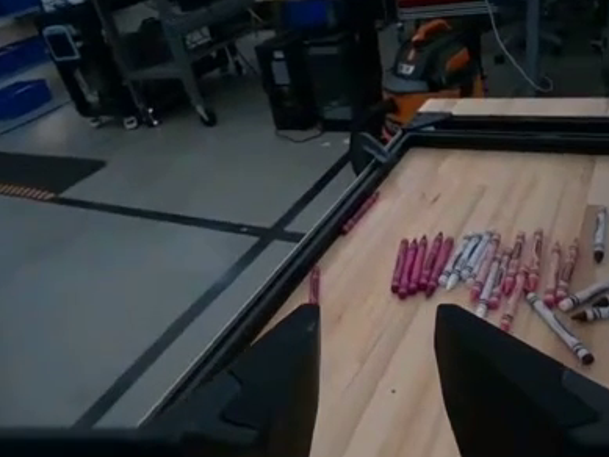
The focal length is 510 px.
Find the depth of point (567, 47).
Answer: 3.12 metres
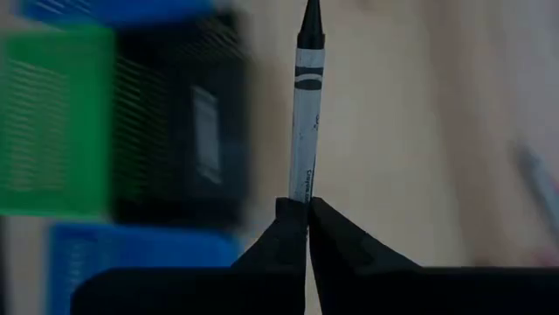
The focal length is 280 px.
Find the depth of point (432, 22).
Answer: 0.22 metres
